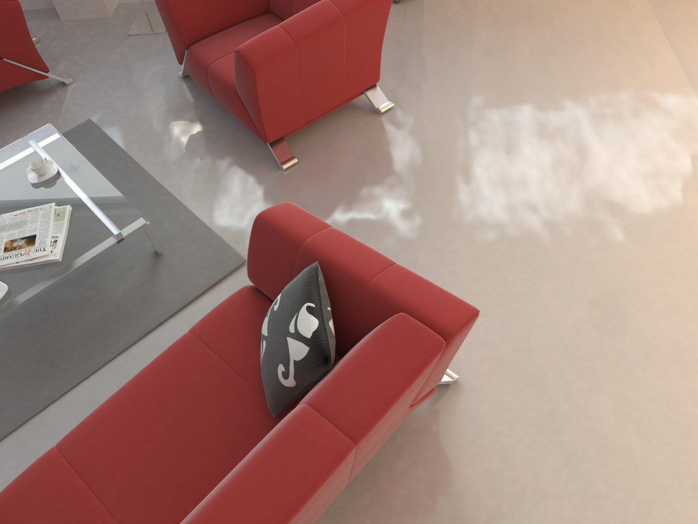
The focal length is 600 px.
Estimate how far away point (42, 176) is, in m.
3.071
